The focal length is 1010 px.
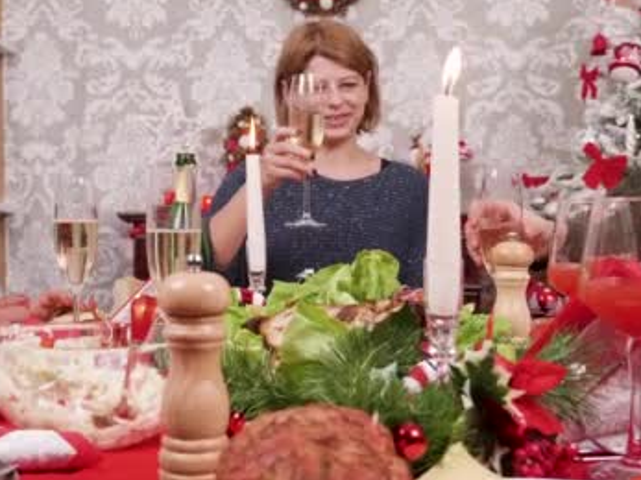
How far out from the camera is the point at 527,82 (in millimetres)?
5318

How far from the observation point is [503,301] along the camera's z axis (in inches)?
58.6

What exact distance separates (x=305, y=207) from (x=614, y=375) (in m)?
1.90

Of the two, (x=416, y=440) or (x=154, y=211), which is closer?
(x=416, y=440)

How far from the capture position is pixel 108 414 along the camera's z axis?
1.00 meters

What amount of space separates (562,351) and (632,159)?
3.95 meters

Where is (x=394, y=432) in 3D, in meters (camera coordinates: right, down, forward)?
(0.05, 0.14, 0.74)

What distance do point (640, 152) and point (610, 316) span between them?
156 inches

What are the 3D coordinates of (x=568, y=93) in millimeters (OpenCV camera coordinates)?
(1282, -762, 5308)

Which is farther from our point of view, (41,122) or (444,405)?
(41,122)

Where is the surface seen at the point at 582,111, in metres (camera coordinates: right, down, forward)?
(1.36, -0.67, 5.31)

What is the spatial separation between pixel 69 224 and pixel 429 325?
3.29 ft

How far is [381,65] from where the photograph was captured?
5.31 meters

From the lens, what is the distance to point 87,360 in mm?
1012

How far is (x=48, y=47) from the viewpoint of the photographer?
5.27 m

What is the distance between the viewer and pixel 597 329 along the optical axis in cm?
102

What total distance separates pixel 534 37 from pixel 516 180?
4.19m

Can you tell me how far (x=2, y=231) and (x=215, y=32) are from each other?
60.8 inches

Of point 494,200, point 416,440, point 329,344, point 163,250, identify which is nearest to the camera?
point 416,440

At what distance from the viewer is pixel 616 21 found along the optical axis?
4.93 metres

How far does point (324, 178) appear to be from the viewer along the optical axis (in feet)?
11.3

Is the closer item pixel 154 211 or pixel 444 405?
pixel 444 405

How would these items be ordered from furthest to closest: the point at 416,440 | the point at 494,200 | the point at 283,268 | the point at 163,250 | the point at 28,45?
1. the point at 28,45
2. the point at 283,268
3. the point at 163,250
4. the point at 494,200
5. the point at 416,440
